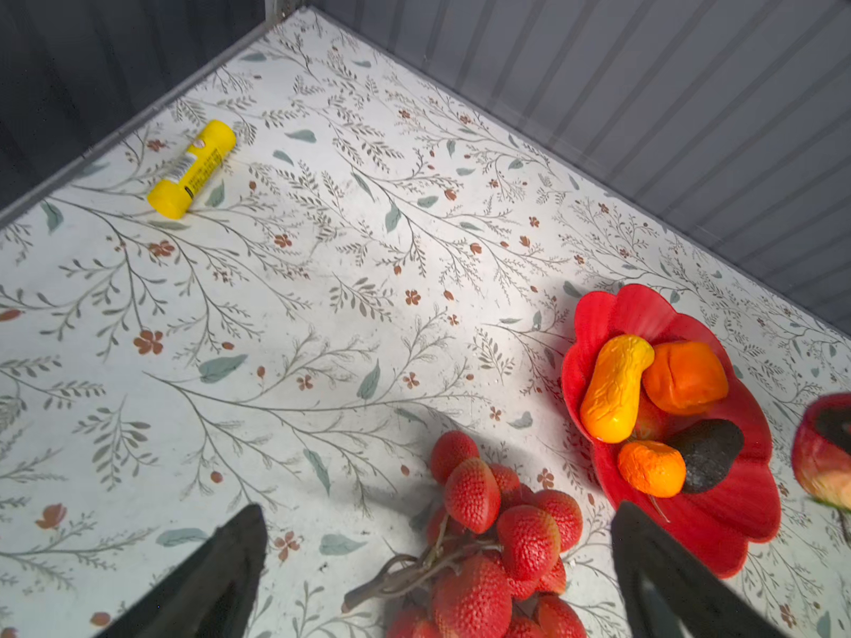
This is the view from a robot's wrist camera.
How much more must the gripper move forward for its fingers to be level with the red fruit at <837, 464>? 10.2 centimeters.
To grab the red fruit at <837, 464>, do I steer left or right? Right.
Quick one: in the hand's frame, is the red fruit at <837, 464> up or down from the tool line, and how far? Down by 9.4 centimeters.
